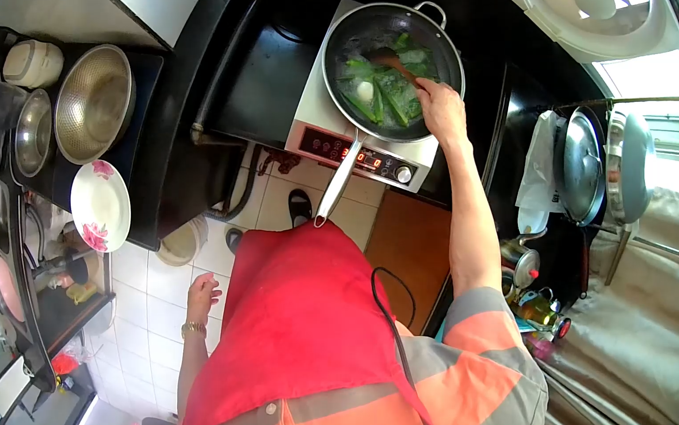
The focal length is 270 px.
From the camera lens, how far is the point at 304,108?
574 mm

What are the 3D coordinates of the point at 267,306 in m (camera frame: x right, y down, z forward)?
(-0.099, 0.129, 0.350)

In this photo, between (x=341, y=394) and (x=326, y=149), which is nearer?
(x=341, y=394)

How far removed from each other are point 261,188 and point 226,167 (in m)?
0.215

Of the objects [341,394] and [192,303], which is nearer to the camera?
[341,394]

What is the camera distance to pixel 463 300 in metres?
0.332

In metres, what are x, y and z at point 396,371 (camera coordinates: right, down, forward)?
(0.048, 0.137, 0.204)

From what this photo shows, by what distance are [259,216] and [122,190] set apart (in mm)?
923

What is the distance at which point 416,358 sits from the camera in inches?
9.26

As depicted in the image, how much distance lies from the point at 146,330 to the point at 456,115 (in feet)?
6.527

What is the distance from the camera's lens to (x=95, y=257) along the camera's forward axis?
1.141m

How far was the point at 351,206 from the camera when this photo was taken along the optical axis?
1.329 meters

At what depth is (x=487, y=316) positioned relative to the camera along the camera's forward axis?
268 mm

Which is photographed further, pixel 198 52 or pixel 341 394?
pixel 198 52

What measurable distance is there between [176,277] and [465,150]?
155.5 cm

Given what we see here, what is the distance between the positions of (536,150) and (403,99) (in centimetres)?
42.6

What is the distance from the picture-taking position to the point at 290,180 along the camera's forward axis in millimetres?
1352

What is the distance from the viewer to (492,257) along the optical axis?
1.223 feet

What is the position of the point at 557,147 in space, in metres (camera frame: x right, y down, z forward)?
(0.610, -0.175, 0.564)

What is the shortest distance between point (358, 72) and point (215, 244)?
1133mm

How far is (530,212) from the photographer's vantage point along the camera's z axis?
68.3 centimetres
